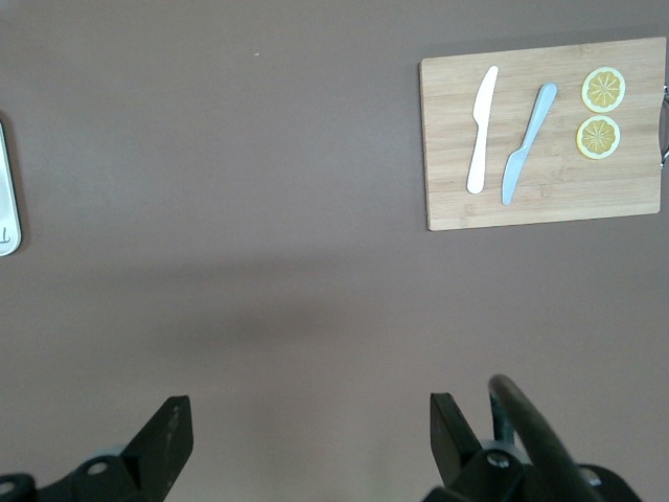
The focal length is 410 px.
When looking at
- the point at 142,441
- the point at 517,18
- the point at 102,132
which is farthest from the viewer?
the point at 102,132

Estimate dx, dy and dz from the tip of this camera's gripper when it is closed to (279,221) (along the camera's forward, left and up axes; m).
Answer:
(0.438, 0.074, 0.106)

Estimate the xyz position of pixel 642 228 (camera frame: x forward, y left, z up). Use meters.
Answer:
(0.583, -0.445, 0.035)

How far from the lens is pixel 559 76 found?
0.546 meters

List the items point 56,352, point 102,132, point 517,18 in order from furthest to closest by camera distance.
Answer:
point 56,352 > point 102,132 > point 517,18

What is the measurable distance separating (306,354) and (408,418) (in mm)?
191

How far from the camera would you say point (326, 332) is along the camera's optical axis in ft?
2.040

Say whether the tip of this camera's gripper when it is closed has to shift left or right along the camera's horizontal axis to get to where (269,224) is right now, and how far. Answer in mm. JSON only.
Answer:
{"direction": "left", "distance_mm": 90}

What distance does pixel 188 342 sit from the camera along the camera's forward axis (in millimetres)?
631

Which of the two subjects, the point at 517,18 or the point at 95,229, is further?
the point at 95,229

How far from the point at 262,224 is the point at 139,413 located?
37.0 centimetres

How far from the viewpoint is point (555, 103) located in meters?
0.551

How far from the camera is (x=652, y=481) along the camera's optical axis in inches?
25.03

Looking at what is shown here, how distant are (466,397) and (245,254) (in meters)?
0.408

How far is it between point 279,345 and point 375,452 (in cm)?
23.2

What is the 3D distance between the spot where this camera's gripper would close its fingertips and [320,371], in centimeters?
48.3

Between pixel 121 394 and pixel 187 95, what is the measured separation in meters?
0.478

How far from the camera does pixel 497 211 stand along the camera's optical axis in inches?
22.69

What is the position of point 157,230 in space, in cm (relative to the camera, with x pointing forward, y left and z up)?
(61.0, 27.1, 3.3)

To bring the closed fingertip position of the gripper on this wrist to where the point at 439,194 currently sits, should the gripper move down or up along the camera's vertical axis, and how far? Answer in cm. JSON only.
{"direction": "up", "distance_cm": 14.3}

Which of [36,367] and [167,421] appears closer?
[167,421]

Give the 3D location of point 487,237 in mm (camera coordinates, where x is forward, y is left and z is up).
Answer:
(593, -222, 22)

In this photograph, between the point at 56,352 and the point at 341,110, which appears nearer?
the point at 341,110

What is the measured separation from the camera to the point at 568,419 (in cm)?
62.7

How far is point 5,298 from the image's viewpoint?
0.630m

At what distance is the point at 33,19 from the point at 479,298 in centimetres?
76.1

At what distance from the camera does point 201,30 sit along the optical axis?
1.865ft
